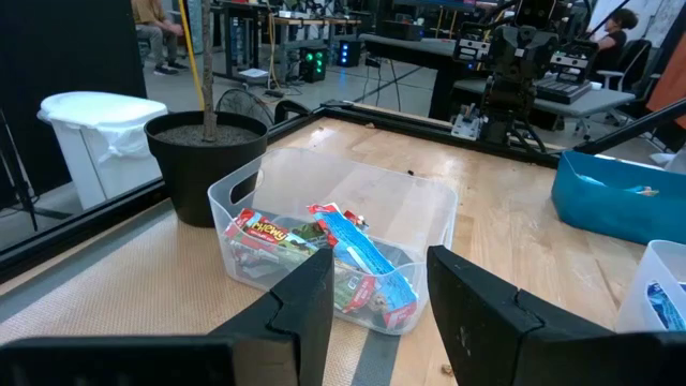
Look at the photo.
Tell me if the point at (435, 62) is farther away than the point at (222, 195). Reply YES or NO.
YES
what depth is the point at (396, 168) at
56.6 cm
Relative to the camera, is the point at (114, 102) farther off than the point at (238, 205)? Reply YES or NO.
YES
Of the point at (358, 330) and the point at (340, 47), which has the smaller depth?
the point at (358, 330)
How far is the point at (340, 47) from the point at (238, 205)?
446.2 cm
